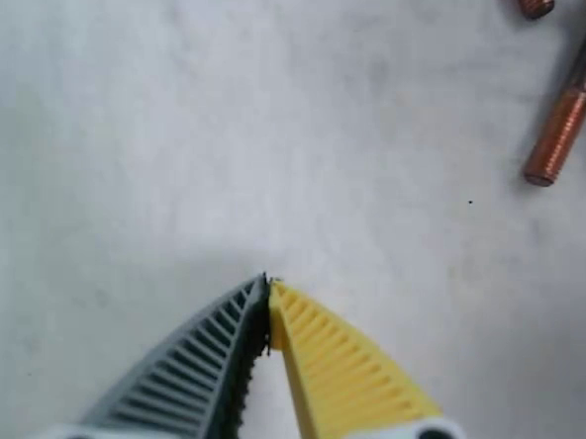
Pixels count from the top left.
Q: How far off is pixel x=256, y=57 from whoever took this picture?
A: About 0.154 m.
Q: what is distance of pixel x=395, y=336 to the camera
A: About 0.139 m.
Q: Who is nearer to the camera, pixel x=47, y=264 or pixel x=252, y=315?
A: Pixel x=252, y=315.
